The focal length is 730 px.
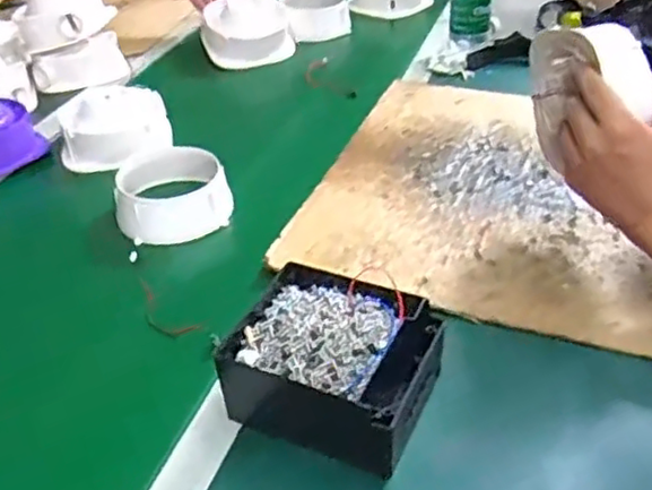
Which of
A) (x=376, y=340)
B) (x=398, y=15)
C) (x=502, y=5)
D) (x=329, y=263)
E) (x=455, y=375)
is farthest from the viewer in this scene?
(x=398, y=15)

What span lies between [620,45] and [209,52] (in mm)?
699

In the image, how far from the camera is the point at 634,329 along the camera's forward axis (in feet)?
2.034

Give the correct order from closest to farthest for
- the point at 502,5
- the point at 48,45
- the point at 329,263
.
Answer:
the point at 329,263
the point at 48,45
the point at 502,5

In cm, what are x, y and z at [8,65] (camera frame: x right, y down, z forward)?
(-44.8, -25.4, 102.7)

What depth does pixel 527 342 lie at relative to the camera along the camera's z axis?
62.9cm

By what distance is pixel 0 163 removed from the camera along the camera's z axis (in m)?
0.897

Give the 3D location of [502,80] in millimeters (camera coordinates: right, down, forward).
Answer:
(262, -244, 1086)

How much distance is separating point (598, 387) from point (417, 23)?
96.7 cm

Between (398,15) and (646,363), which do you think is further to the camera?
(398,15)

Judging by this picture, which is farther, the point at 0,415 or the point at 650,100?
the point at 0,415

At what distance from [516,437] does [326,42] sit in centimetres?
85.6

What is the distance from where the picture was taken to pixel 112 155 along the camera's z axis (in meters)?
0.898

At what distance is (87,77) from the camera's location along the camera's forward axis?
3.679ft

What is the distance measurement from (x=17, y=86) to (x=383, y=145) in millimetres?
530

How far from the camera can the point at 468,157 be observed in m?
0.876

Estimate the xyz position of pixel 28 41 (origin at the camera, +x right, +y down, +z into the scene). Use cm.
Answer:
(-43.8, -30.0, 107.2)

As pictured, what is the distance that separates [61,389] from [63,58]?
55.5 centimetres

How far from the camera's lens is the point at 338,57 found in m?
1.300

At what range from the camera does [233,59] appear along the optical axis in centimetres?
117.1

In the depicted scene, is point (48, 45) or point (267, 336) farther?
point (48, 45)

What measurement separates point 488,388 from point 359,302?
5.02 inches

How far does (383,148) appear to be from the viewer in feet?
2.945
